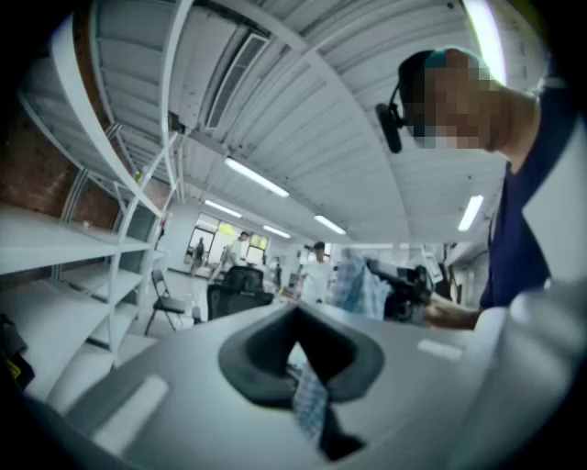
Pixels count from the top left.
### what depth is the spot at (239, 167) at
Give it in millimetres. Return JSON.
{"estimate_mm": 1809}

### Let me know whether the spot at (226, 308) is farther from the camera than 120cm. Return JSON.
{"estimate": false}

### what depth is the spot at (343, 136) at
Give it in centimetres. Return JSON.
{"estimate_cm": 140.3}

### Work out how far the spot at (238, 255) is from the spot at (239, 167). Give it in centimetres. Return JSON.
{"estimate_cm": 159.6}

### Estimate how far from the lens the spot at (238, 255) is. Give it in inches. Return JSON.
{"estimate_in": 100.8}

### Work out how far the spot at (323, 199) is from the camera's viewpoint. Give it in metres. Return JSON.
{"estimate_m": 2.924}

